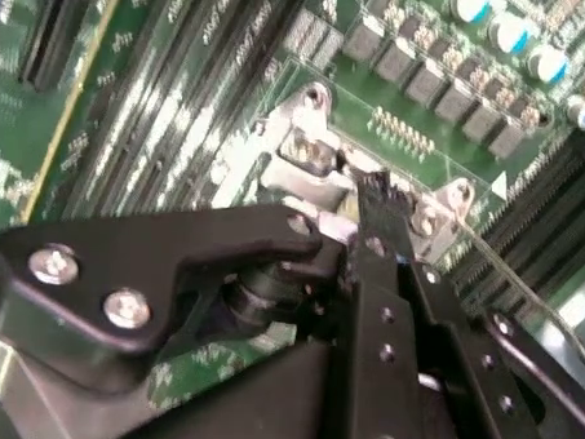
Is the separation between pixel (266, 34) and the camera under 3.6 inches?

no

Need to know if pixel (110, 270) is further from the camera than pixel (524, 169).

no

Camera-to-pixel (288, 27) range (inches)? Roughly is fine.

6

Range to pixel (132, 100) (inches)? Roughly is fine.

6

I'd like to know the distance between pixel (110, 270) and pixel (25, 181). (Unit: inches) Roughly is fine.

4

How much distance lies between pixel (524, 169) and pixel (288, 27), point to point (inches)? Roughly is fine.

3

